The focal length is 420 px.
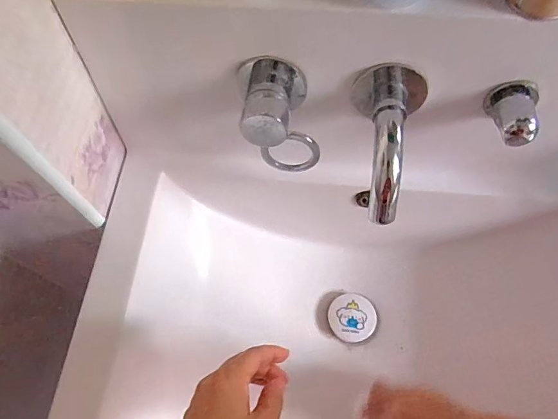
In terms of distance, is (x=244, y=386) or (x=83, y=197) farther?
(x=83, y=197)

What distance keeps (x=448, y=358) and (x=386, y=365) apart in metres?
0.076

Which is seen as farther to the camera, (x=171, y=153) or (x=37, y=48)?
(x=171, y=153)

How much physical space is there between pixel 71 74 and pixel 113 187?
145mm

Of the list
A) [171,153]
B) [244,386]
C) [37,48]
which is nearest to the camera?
[244,386]

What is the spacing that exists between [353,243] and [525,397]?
26.2 cm

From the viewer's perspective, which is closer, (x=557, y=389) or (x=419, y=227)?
(x=557, y=389)

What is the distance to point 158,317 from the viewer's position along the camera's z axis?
0.475 metres

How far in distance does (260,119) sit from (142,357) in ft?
0.924

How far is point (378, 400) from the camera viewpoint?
48.4cm

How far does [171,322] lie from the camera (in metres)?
0.489

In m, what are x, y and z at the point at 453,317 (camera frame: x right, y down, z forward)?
(0.221, 0.137, 0.532)

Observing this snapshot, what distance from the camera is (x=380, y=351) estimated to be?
542 millimetres

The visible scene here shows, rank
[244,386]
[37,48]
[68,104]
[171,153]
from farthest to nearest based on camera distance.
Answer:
[171,153] → [68,104] → [37,48] → [244,386]

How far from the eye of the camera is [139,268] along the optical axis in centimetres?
46.2

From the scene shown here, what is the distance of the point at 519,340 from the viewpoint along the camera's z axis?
19.08 inches

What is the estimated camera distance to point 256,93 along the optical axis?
387 millimetres

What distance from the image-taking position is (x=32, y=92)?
0.338 m

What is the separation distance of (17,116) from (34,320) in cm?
39.6

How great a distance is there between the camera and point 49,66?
1.165ft

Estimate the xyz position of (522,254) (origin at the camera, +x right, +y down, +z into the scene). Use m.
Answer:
(0.291, 0.054, 0.501)

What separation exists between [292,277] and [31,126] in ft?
1.182

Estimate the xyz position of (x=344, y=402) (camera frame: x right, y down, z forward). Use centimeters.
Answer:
(8.3, 24.2, 52.6)
